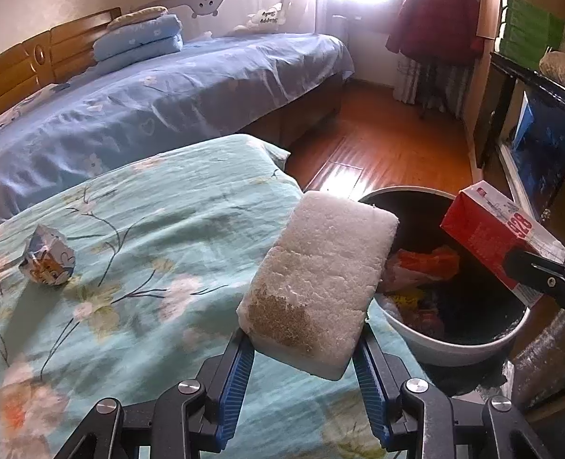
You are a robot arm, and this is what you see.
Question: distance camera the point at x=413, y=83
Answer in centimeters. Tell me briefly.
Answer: The point at x=413, y=83 sits about 183.6 cm away.

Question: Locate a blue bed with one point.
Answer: x=147, y=100

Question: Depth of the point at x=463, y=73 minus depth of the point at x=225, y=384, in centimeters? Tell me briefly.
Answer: About 150.3 cm further away.

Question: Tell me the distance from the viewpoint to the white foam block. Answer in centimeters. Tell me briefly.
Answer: About 10.7 cm.

